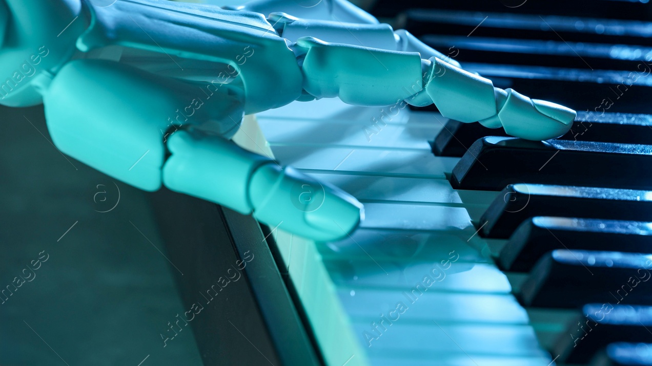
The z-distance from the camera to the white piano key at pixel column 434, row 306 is 31.9cm.
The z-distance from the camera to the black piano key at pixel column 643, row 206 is 35.7cm.
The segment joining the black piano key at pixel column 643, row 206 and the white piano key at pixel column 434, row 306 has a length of 7.3cm.
